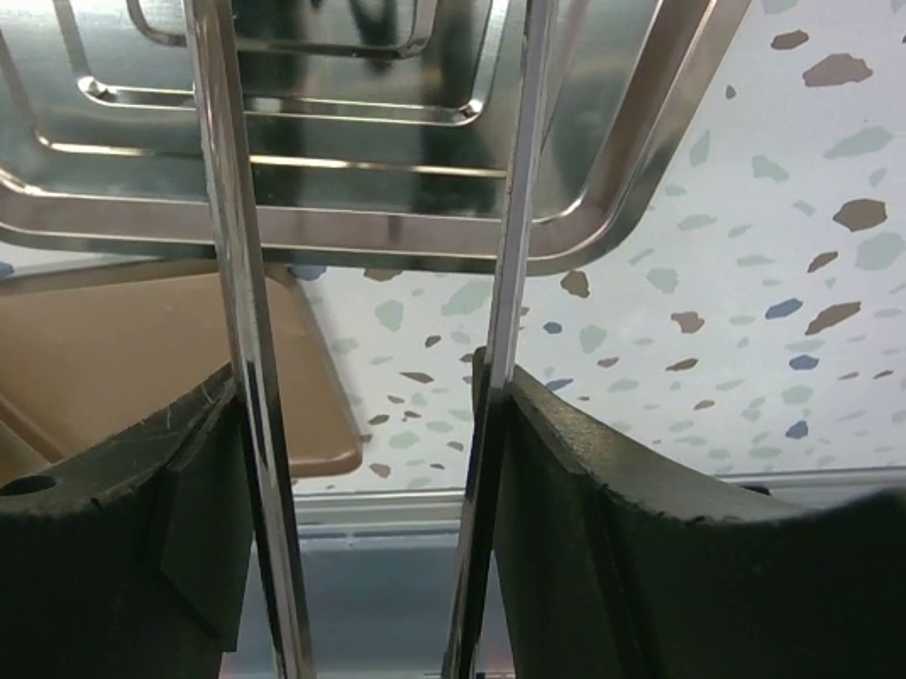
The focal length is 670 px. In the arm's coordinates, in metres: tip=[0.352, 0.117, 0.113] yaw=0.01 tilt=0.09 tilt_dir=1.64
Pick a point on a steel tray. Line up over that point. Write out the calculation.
Steel tray: at (0, 2)
Where the gripper would land: (375, 116)
Gap right in the image ≈ -0.110 m
Gap up in the image ≈ 0.039 m
Image right, in the arm's axes = (cos(yaw), sin(yaw)) = (cos(0.01), sin(0.01)) = (1.000, 0.010)
Image up, in the arm's axes = (-sin(yaw), cos(yaw)) = (-0.010, 1.000)
Move = gap right × image right + gap up × image up = -0.110 × (1.000, 0.010) + 0.039 × (-0.010, 1.000) = (-0.110, 0.038) m
New position = tip + move = (0.352, 0.117) + (-0.110, 0.038) = (0.242, 0.155) m
Length of the move = √((-0.110)² + 0.038²) = 0.116 m
Lined up before the move (within 0.02 m)? 0.116 ≥ 0.02, so no
